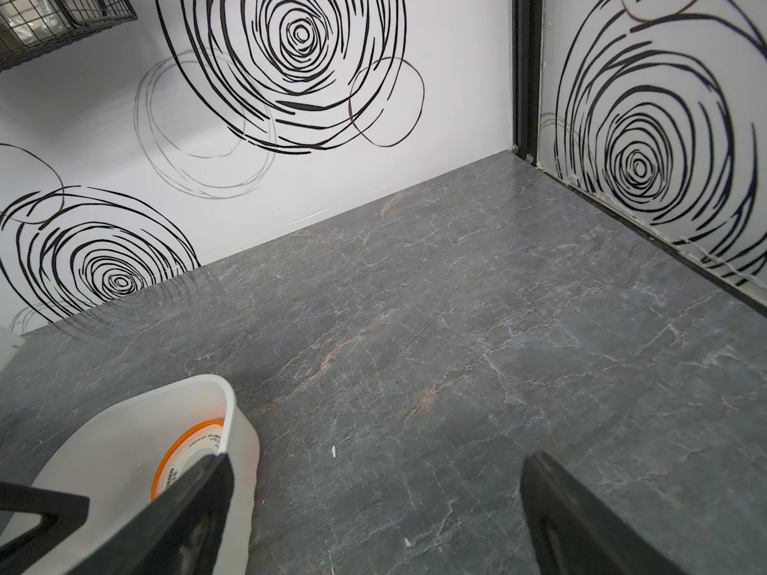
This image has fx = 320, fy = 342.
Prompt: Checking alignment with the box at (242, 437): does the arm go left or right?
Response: left

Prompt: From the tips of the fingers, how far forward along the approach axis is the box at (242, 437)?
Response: 10.7cm more.

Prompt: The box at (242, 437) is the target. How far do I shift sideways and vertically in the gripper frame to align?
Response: Move 10.1cm to the left and 11.6cm down.

